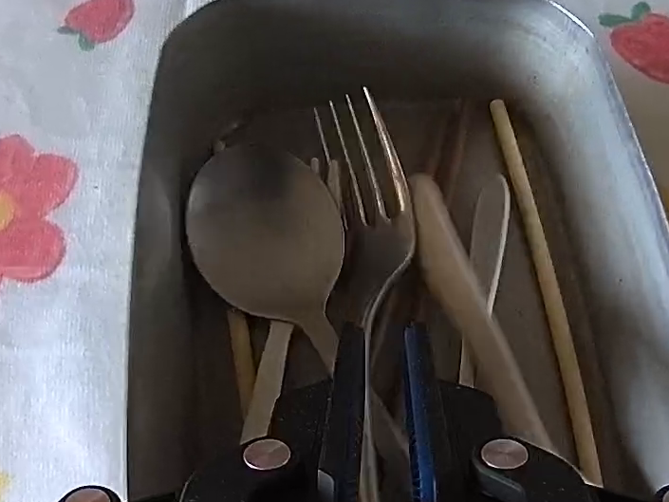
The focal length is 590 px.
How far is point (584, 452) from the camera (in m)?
0.145
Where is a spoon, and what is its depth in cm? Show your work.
Location: (262, 220)
Edges: (223, 298), (341, 265)
Size in the image = sqrt((341 - 223)^2 + (298 - 265)^2) = 123 px
Real size ≈ 3.3 cm
Depth = focal length * real size / size in the image = 590 * 3.3 / 123 = 15.8 cm
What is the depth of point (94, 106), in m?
0.201
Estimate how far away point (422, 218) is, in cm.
16.5
